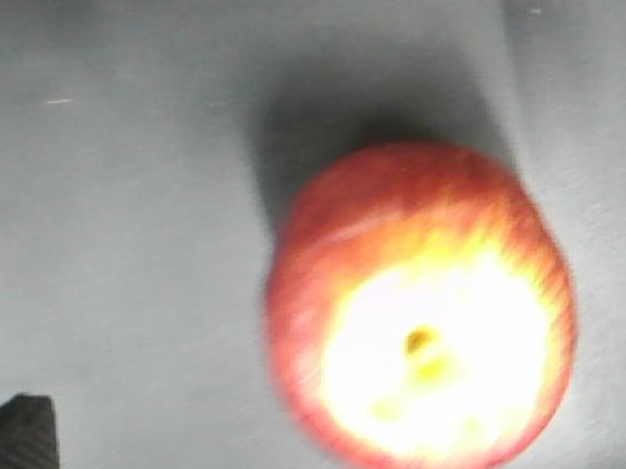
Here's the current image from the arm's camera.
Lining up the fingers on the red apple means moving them 1.2 cm right and 0.2 cm up.
